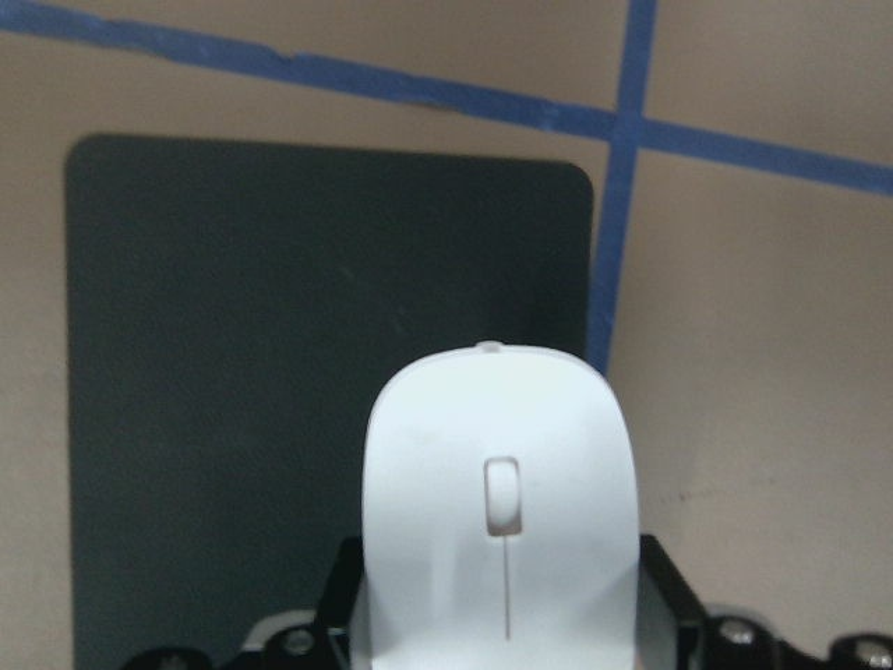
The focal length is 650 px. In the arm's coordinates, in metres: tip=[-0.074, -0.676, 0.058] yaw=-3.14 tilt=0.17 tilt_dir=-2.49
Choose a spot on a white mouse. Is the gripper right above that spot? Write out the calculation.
White mouse: pixel (501, 518)
Going straight down, the gripper lands at: (497, 568)
Gap right in the image ~ -0.004 m
Gap up in the image ~ 0.020 m
Image right, in the arm's axes = (cos(yaw), sin(yaw)) = (cos(-3.14), sin(-3.14)) = (-1.000, -0.002)
Image up, in the arm's axes = (-sin(yaw), cos(yaw)) = (0.002, -1.000)
Move = gap right * image right + gap up * image up = -0.004 * (-1.000, -0.002) + 0.020 * (0.002, -1.000) = (0.004, -0.020) m
New position = tip + move = (-0.074, -0.676) + (0.004, -0.020) = (-0.070, -0.696) m
Length of the move = sqrt(0.004**2 + (-0.020)**2) = 0.02040 m
Lined up (within 0.02 m)? 0.02040 >= 0.02, so no
